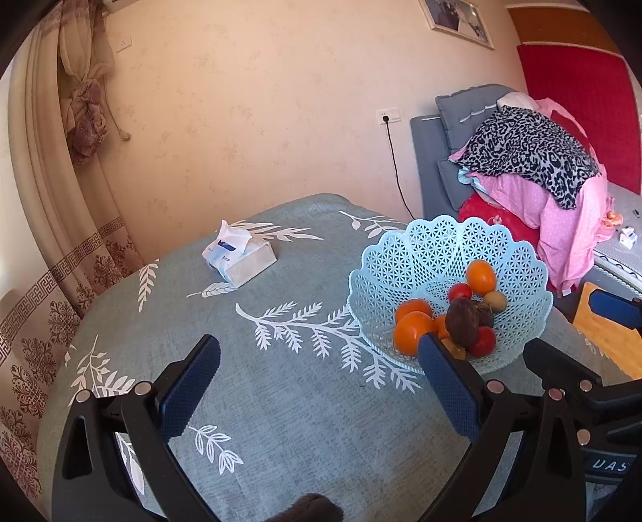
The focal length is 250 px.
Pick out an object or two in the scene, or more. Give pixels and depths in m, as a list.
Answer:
- tissue box [241, 261]: 0.386 m
- blue-grey leaf-patterned tablecloth [281, 402]: 0.214 m

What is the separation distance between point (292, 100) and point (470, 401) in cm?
129.7

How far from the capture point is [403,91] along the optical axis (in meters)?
1.20

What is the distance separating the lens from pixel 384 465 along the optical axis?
0.457 feet

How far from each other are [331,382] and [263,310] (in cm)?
15.2

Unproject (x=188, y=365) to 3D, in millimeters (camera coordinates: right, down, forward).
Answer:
(-49, 38, 79)

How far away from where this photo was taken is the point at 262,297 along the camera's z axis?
0.36 m

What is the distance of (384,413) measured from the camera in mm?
180

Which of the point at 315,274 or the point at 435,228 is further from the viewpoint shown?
the point at 315,274

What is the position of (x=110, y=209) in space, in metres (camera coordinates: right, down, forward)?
(-0.949, -0.255, 0.811)

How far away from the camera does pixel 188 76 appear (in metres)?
0.77

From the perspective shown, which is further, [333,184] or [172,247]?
[333,184]

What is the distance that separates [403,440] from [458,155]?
1.52 meters

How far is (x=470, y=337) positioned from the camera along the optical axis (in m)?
0.17

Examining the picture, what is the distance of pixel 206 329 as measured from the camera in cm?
32.6

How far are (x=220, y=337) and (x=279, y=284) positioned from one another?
0.12 meters

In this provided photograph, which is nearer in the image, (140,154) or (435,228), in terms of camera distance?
(435,228)

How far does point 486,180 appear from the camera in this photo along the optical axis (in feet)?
3.47
